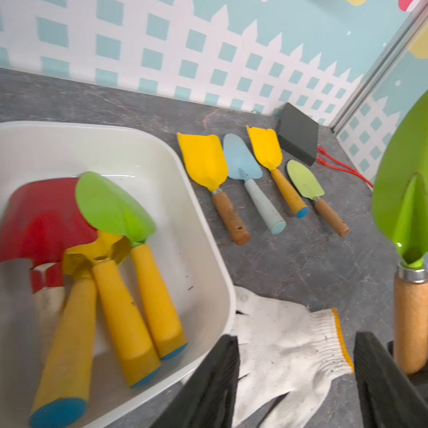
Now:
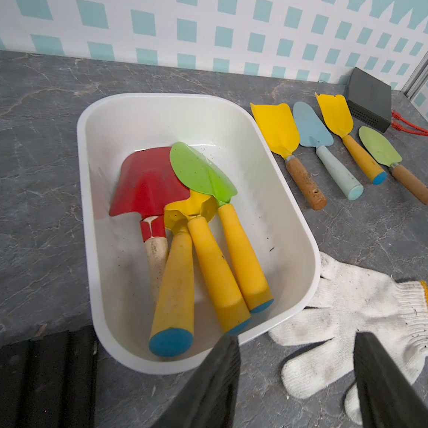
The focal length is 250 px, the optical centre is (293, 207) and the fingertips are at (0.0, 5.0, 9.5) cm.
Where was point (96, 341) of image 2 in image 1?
out of view
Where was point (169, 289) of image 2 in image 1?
[61, 351]
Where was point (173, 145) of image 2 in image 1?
[81, 175]
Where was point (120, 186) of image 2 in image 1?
[5, 227]
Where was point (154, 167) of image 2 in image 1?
[54, 203]
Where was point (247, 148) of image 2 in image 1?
[169, 182]
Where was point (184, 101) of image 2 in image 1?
[97, 132]
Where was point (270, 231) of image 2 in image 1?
[190, 269]
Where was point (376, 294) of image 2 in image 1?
[292, 325]
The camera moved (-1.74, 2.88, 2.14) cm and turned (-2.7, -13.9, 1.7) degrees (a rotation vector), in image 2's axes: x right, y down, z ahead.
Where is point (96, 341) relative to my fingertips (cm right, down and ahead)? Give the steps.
Match in image 1: out of view, so can't triangulate
Estimated depth ≈ 18.2 cm
Right of the camera ≈ -14.4 cm
Down from the camera ≈ 9.2 cm
From the fingertips = (right, down, depth) - fingertips = (-14.4, 9.2, 18.2) - (0.0, 5.0, 9.5) = (-14.4, 4.2, 8.7) cm
Between the fingers? no
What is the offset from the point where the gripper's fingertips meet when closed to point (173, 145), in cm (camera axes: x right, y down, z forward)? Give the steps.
Match in image 1: (81, 175)
Lens distortion: small
With the camera's turn undone = (81, 175) rotated by (2.7, 13.9, -1.7) degrees = (167, 173)
Disparity in y = 173 - 145 = 28 px
Pixels from centre = 173 - 207 = -34 px
Depth = (focal length * move down - pixels from centre * move ahead) / disparity = (250 * 2.88 - (-34) * 2.14) / 28 = (720 - (-72.76)) / 28 = 792.76 / 28 = 28.3 cm
Right of the camera ≈ -13.6 cm
Down from the camera ≈ -6.6 cm
From the fingertips = (right, down, depth) - fingertips = (-13.6, -6.6, 28.3) - (0.0, 5.0, 9.5) = (-13.6, -11.6, 18.8) cm
Between the fingers? no
